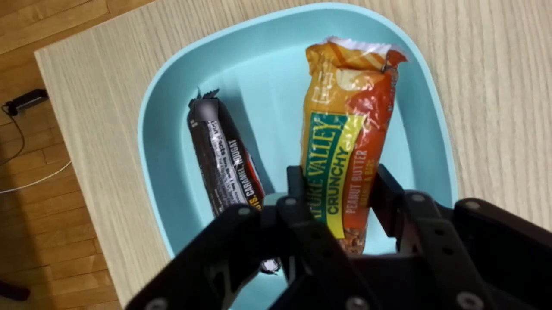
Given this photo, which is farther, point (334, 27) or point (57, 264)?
point (57, 264)

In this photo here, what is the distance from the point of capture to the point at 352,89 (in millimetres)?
132

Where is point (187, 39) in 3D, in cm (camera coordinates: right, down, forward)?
(-6.5, -8.0, 22.4)

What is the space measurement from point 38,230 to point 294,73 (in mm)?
1287

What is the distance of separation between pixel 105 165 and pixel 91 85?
62mm

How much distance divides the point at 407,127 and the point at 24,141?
1.29 metres

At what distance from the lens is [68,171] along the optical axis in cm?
106.0

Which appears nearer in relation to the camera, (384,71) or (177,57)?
(384,71)

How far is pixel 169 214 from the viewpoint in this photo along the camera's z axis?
215 millimetres

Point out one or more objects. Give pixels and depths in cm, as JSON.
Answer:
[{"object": "tray", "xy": [276, 103], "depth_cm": 21.8}, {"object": "granola bar", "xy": [344, 125], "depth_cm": 13.7}, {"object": "candy bar", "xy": [227, 163], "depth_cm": 19.8}]

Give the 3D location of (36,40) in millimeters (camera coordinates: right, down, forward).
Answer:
(-766, -351, 993)

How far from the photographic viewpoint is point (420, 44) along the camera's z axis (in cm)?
20.0

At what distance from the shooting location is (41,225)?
3.628 feet

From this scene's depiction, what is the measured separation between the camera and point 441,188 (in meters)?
0.18

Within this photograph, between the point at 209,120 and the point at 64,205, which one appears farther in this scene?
the point at 64,205

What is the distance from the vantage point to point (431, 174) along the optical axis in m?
0.19

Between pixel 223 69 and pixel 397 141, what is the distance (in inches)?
5.02

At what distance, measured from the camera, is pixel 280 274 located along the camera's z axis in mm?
230
